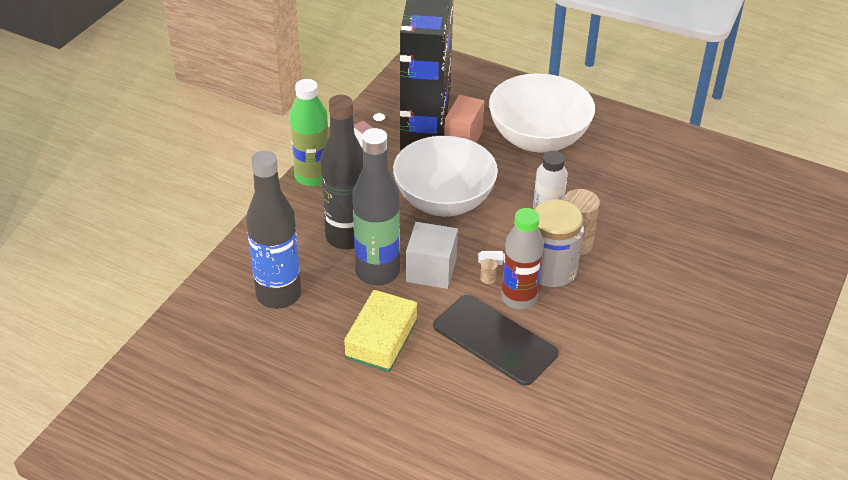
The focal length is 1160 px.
### What distance is the bottle seen at 550,178 from the camera at?
1.60 metres

### Judge whether the jar seen at 560,241 lies more than 2 metres away from the camera. Write 1 for yes and 0 for no.
0

### please estimate depth for pixel 148,59
3.41 metres

### When you look at this picture and think about how far things are from the camera, which would you say is nearer, the block seen at 465,118 or pixel 581,402?
pixel 581,402

